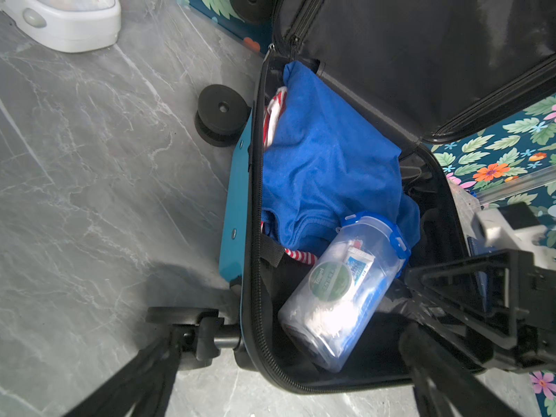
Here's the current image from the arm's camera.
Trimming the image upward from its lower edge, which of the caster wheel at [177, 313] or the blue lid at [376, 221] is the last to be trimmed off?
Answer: the blue lid
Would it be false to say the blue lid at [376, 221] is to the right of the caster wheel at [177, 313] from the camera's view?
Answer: no
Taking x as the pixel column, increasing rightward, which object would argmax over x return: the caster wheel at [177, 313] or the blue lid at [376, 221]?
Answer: the blue lid
